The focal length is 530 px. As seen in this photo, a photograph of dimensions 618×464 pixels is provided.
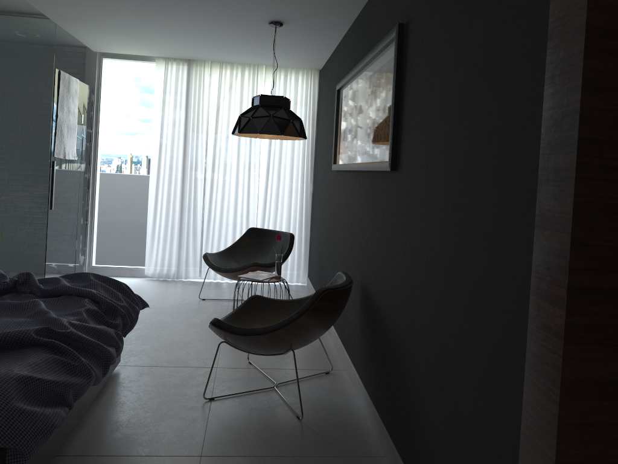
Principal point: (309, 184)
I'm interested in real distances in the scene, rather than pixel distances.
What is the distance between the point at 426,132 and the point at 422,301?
69 centimetres

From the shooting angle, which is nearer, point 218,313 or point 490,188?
point 490,188

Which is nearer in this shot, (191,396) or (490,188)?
(490,188)

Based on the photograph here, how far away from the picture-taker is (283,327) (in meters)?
2.81

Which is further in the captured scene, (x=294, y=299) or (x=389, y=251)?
(x=294, y=299)

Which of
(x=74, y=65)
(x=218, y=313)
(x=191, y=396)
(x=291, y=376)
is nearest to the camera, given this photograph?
(x=191, y=396)

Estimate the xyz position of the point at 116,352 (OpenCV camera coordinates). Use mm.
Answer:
(-944, 825, 2619)

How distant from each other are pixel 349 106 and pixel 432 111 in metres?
1.89

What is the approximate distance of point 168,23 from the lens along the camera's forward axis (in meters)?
4.48

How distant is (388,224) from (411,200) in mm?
391

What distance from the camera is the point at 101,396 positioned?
9.69 ft

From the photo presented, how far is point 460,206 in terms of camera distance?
180 cm

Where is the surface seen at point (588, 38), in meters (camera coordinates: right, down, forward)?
(0.43, -0.22, 0.81)

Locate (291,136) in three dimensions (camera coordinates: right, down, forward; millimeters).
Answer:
(-150, -400, 4496)

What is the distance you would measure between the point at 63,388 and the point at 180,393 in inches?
42.6

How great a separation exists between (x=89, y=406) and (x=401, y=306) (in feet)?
5.72

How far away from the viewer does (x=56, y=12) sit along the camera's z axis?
14.2 feet

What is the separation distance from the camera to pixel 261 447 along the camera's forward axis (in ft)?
8.23

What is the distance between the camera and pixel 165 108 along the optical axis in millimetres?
5983

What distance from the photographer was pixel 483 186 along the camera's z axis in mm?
1629

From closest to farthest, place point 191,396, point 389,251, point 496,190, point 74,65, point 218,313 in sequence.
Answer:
point 496,190 < point 389,251 < point 191,396 < point 218,313 < point 74,65

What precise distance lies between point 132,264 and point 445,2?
5.05m

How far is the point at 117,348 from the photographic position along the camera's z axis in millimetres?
2626
